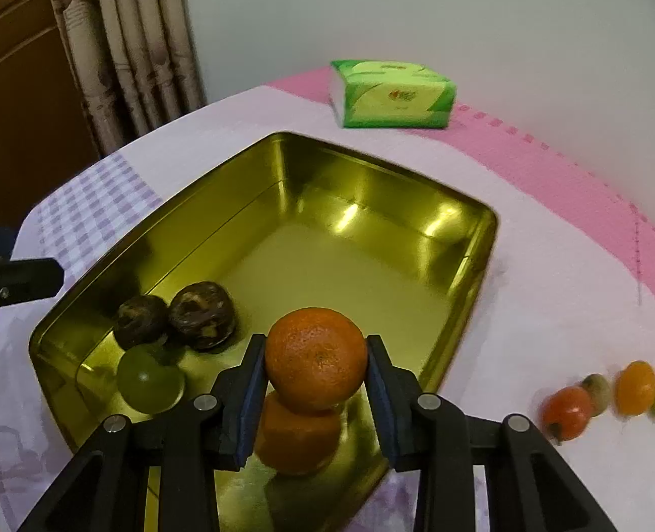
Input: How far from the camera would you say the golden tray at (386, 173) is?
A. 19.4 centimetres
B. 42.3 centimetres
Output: A
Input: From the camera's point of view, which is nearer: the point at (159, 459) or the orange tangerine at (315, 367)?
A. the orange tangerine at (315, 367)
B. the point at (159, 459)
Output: B
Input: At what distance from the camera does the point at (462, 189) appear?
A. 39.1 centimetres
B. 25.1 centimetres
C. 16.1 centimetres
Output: B
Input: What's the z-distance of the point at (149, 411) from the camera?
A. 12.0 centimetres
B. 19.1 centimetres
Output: A
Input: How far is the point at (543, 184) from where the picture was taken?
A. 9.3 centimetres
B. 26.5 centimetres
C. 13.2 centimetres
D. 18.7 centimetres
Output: B
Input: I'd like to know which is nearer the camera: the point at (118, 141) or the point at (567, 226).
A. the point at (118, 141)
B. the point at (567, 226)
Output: B
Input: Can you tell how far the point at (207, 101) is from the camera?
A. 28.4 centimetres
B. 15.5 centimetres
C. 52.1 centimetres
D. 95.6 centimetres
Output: D
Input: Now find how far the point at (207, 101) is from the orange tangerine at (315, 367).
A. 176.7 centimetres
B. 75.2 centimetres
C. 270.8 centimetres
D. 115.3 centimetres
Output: D
